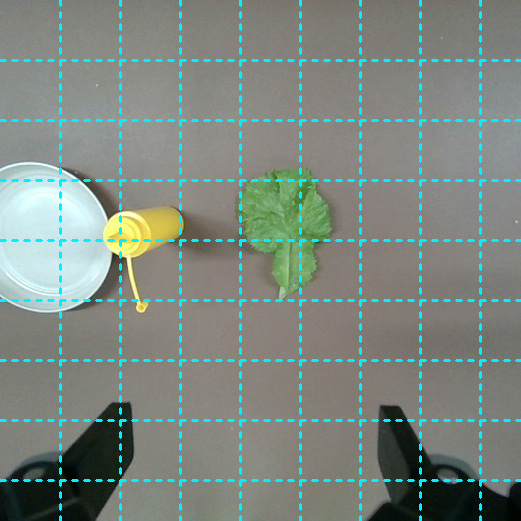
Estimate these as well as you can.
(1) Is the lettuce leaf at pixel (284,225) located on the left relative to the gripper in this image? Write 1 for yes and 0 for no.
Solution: 0
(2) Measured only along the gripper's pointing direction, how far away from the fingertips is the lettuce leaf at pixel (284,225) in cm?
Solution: 38.6 cm
